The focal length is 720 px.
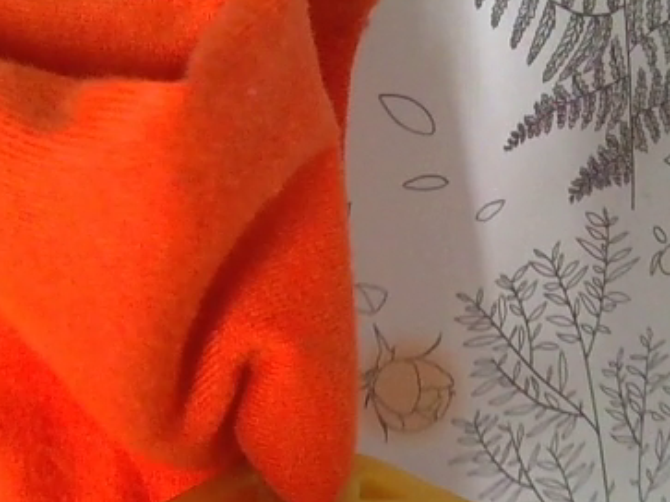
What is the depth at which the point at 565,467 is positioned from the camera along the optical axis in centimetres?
16.9

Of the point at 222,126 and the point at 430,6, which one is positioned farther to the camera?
the point at 430,6

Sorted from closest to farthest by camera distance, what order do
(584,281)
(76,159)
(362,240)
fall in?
(76,159)
(362,240)
(584,281)

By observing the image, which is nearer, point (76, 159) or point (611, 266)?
point (76, 159)

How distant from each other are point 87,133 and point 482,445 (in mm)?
122

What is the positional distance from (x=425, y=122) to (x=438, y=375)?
52 mm

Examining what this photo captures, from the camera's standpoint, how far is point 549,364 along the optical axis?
157 mm

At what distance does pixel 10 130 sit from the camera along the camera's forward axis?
0.06 m

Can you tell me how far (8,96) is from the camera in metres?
0.06

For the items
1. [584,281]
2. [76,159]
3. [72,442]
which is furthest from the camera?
[584,281]

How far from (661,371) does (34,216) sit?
151 millimetres

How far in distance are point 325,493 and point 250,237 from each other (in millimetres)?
29

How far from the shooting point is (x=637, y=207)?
0.497 feet

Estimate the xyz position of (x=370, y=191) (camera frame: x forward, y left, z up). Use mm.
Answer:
(128, -6, 11)

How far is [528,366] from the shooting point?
15.5 cm

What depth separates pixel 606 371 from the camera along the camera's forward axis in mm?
164

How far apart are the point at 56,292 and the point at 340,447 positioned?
0.03 metres

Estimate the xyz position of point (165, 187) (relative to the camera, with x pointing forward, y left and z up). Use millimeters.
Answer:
(62, 15, 6)

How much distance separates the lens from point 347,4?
0.311ft

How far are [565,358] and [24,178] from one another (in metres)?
0.13

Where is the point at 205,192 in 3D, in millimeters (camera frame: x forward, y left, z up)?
(64, 12, 5)

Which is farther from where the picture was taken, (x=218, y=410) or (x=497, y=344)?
(x=497, y=344)

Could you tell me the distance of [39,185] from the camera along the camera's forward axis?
63 mm
